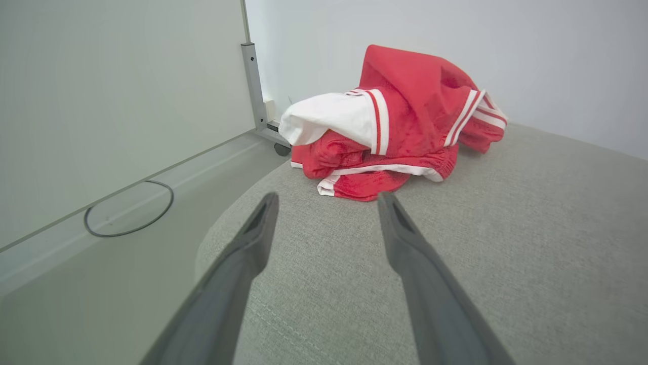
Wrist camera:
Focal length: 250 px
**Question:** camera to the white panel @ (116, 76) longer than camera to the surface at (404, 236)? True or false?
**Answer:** true

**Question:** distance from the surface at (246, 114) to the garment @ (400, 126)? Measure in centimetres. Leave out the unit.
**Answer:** 79.6

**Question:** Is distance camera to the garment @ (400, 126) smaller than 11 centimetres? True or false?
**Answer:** false

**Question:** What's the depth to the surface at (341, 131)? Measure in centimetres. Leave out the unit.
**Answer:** 23.7

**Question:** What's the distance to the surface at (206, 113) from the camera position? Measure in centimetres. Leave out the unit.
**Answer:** 77.9

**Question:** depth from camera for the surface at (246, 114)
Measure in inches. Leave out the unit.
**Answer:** 35.8

